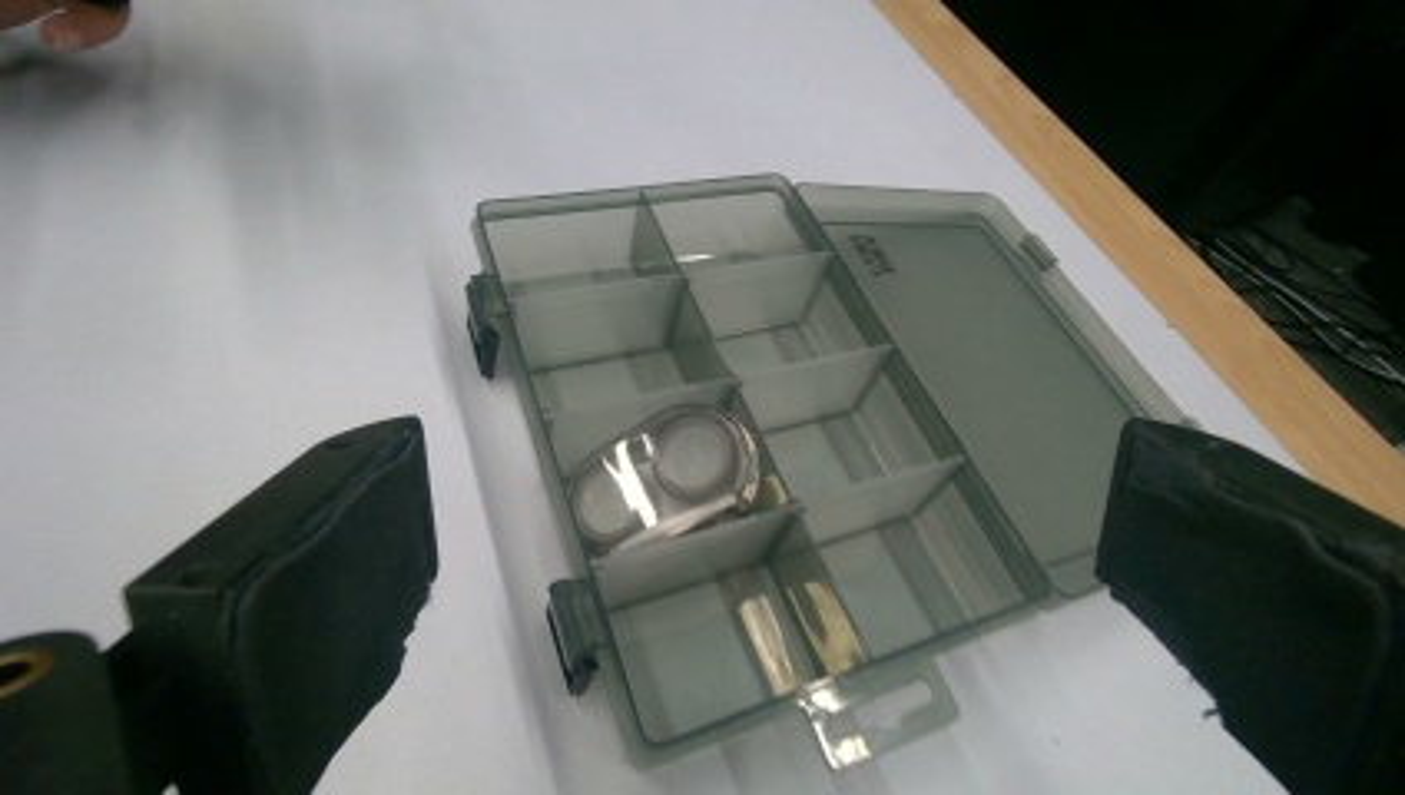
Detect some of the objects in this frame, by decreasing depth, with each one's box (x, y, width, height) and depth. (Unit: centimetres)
- clear plastic compartment box: [467, 176, 713, 592], 24.7 cm
- round metallic object: [656, 414, 83, 86], 22.0 cm
- round metallic object: [573, 467, 70, 80], 21.4 cm

